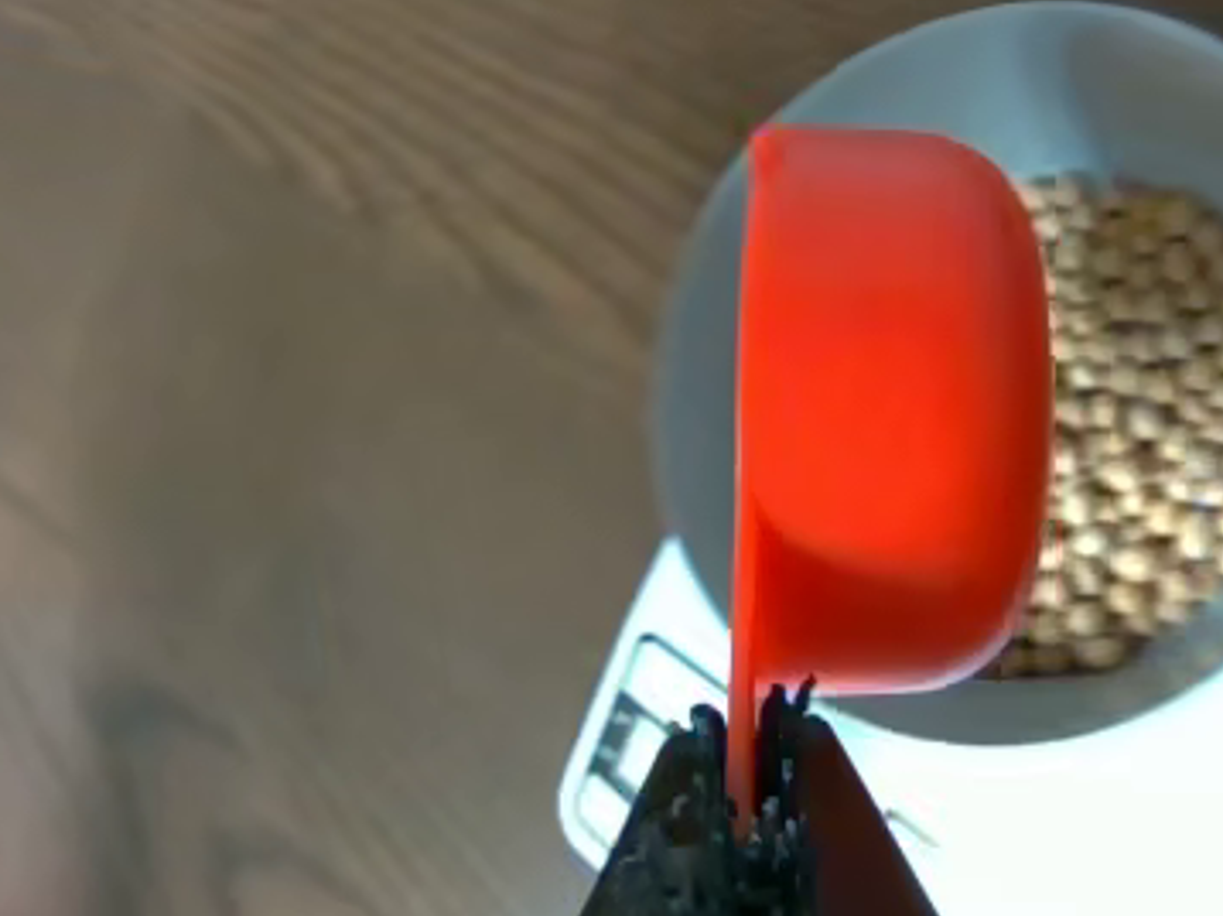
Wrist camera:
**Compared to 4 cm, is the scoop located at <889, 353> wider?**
No

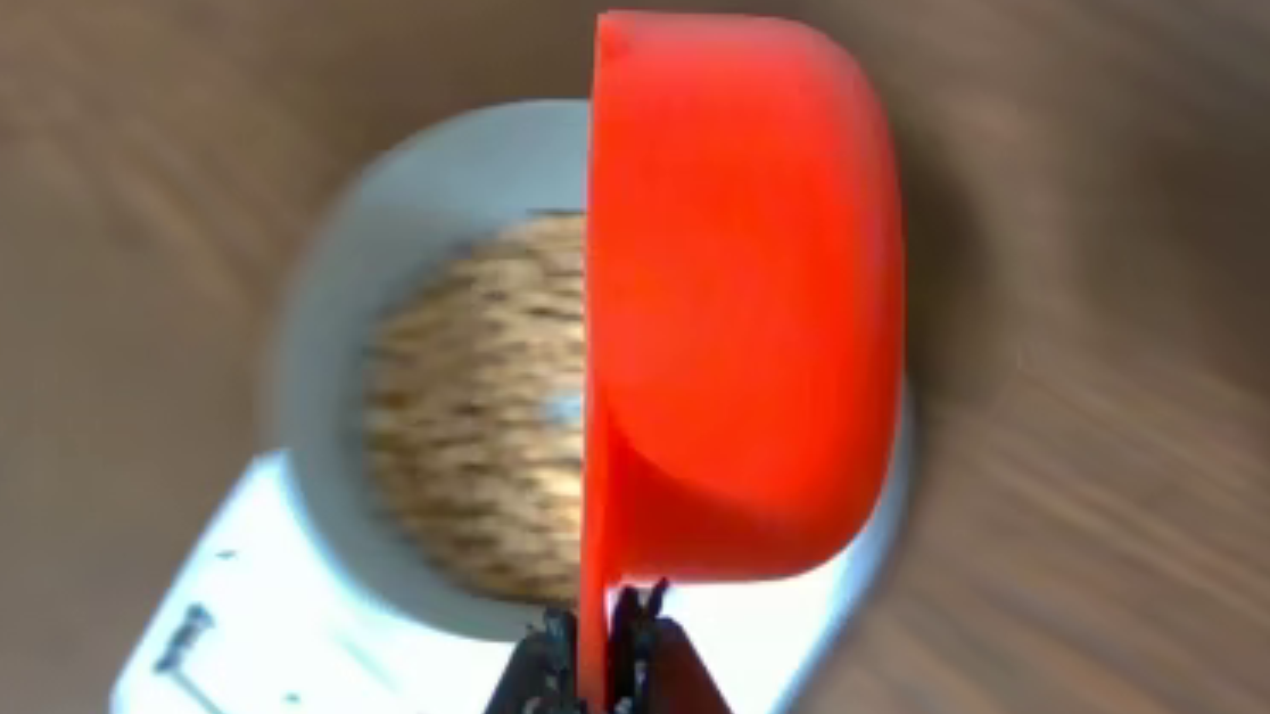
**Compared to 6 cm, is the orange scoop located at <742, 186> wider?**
No

